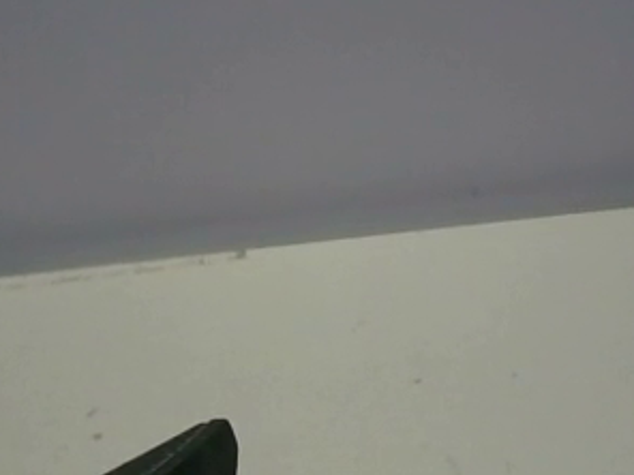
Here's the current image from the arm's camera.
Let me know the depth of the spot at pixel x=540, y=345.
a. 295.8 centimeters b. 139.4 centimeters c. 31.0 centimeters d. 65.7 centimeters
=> d
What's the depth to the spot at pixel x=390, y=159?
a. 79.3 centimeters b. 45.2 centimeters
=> a
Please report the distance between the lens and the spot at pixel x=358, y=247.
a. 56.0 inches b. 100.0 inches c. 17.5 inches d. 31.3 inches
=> d
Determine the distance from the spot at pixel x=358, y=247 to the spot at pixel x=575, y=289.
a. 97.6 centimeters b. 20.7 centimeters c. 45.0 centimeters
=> b
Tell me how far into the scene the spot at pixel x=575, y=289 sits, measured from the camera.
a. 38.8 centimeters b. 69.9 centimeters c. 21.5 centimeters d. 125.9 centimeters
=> b
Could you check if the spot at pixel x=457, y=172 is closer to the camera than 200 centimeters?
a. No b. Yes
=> b
